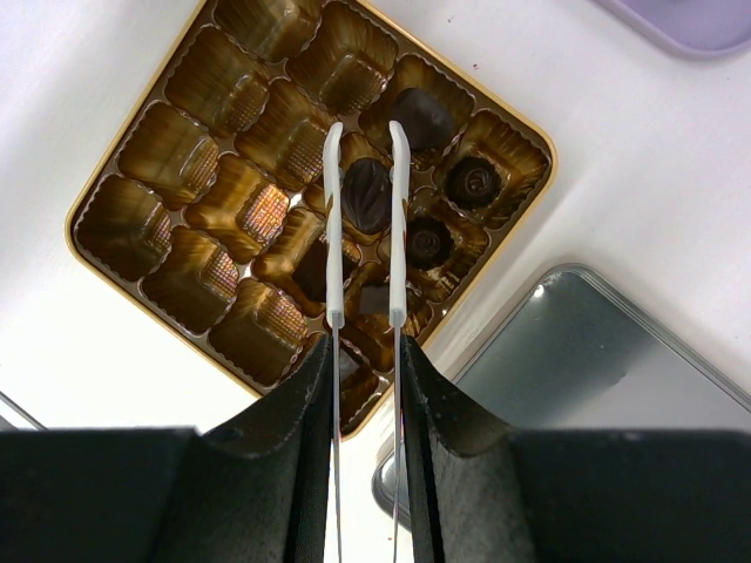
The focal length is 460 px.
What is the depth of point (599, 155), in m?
0.253
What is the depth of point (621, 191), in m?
0.254
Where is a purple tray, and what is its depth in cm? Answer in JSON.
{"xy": [689, 28], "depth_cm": 24.1}
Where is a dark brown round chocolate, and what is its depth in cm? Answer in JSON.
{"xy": [428, 237], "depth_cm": 23.8}
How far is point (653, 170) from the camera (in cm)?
25.1
